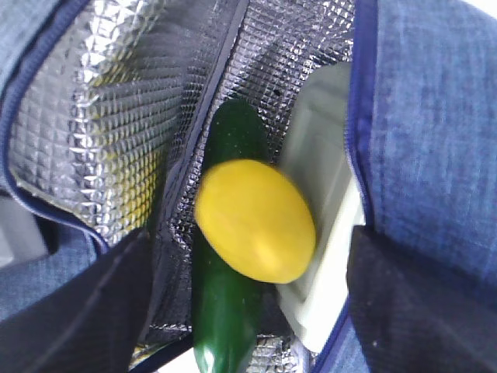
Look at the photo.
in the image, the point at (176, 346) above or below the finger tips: Below.
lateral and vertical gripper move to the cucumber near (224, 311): 1.0 centimeters left, 6.4 centimeters down.
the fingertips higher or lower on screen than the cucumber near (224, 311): Higher.
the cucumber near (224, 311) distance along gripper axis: 4.1 centimeters.
